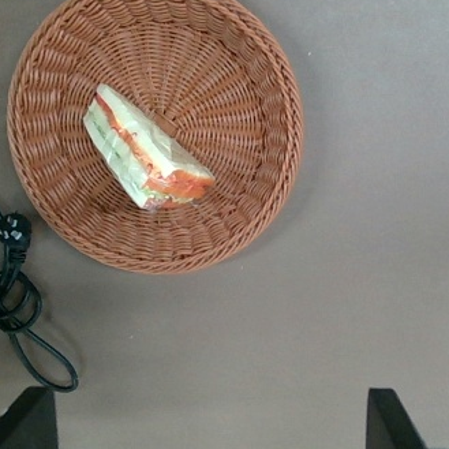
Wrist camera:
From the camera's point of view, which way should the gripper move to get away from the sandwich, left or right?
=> Right
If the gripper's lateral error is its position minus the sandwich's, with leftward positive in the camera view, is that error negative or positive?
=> Negative
